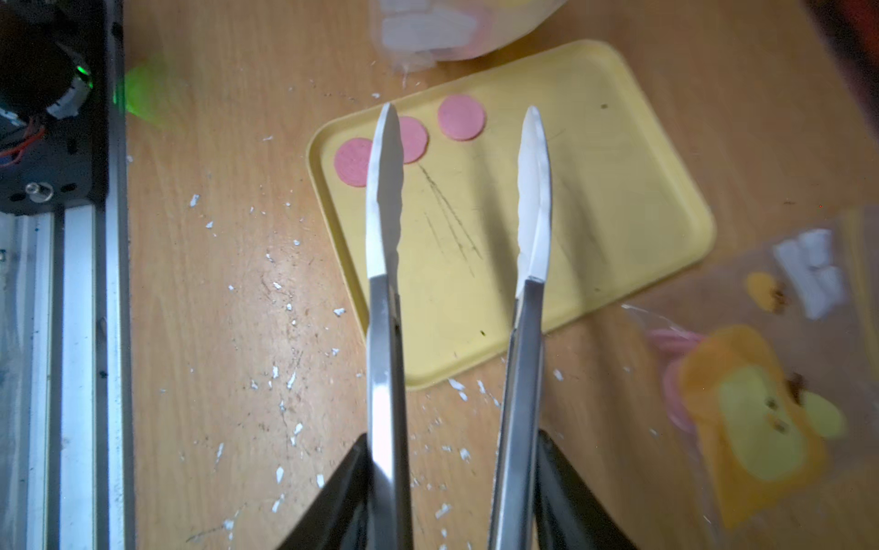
Which direction and how far sideways to align the fingertips with the pink cookie near (462, 113)? Use cm. -> Best guess: 1.3 centimeters to the right.
Determine if the end effector, advanced 30 centimeters along its pointing direction, would still be short of the yellow tray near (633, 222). (Y/N) -> N
From the fingertips, how far forward (along the gripper axis) is the pink cookie near (462, 113)? Use cm. -> Around 25.2 centimeters to go.
Is the yellow tray further left than the gripper is? (Y/N) -> N
Homework: in the wrist camera image, how far above or below the gripper axis is the yellow tray? Use cm. -> Go 0.3 centimeters up.
